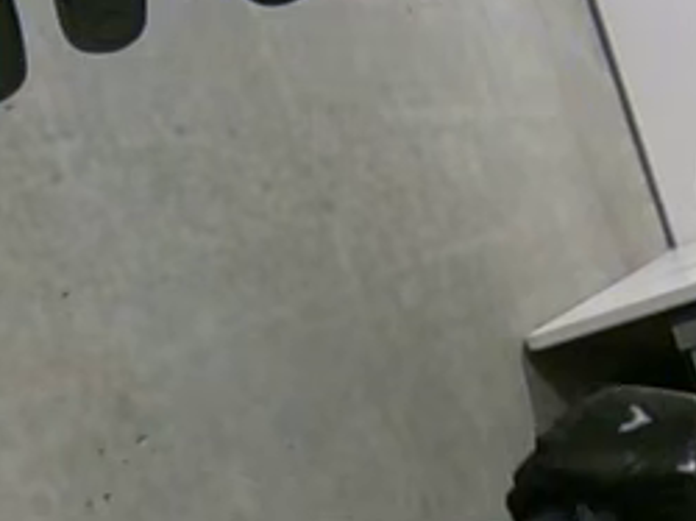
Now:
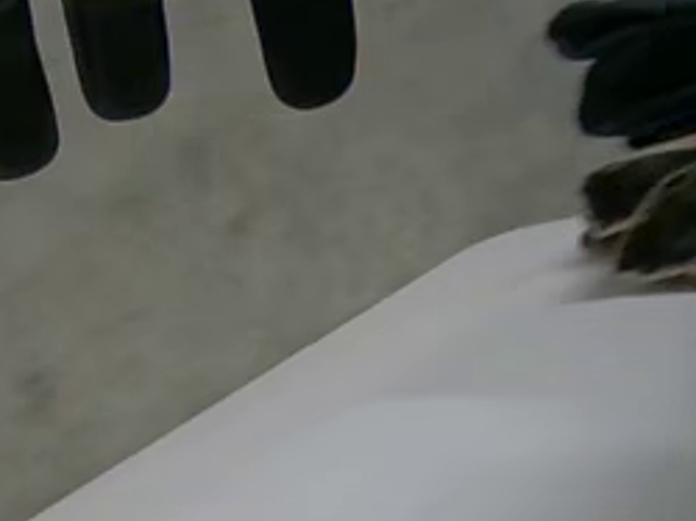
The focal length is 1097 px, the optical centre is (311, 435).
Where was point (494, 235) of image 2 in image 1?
out of view
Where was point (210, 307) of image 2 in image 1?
out of view
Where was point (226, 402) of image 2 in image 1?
out of view
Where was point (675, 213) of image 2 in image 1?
out of view
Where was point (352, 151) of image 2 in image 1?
out of view
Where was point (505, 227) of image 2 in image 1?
out of view
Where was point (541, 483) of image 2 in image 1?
out of view
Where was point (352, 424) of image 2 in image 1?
out of view
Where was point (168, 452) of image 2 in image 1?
out of view
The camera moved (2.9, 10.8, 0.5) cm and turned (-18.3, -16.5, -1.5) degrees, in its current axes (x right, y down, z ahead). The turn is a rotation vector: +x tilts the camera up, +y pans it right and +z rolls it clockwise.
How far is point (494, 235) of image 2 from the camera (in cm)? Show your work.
In image 1: out of view, so can't triangulate
Estimated depth ≈ 97.7 cm
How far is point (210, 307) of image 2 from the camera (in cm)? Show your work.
In image 1: out of view, so can't triangulate
Estimated depth ≈ 79.7 cm
